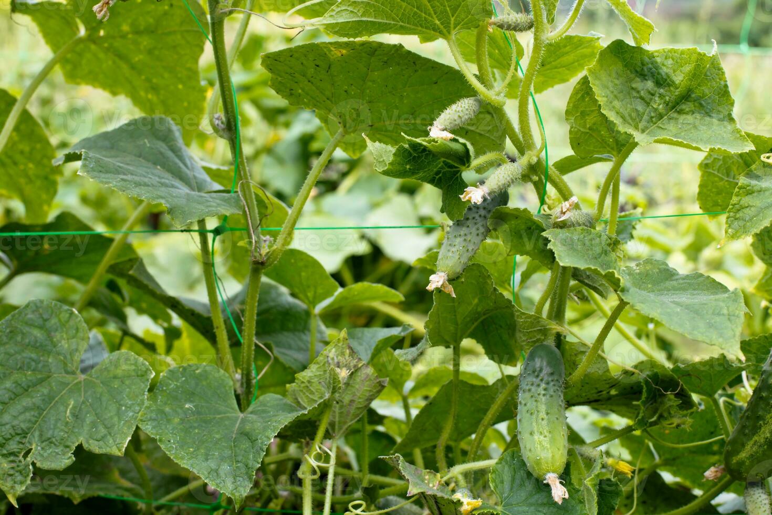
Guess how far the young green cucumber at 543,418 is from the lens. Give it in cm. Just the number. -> 68.0
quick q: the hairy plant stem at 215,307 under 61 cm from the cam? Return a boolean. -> False
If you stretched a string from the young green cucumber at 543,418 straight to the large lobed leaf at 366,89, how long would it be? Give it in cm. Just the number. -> 26.6
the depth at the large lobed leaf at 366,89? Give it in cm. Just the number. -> 79.2
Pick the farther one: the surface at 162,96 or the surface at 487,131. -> surface at 162,96
